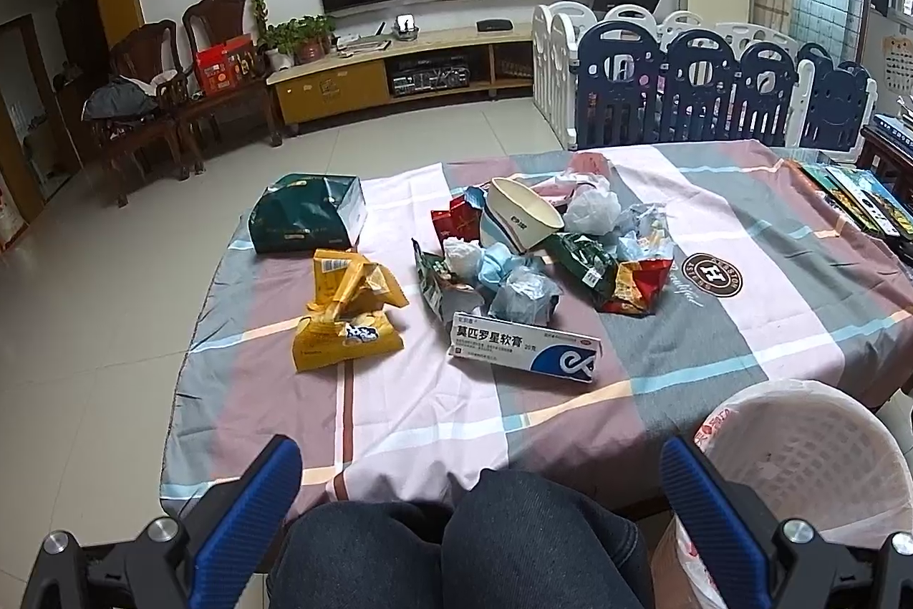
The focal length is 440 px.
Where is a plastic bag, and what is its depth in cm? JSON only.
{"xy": [805, 478], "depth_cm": 39.2}
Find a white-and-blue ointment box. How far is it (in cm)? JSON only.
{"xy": [526, 347], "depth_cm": 39.0}
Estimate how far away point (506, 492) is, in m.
0.272
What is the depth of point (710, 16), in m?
1.991
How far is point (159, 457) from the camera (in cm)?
92.8
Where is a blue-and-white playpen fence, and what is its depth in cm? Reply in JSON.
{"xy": [698, 84], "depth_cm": 149.7}
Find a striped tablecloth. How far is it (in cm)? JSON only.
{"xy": [770, 314], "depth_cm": 43.7}
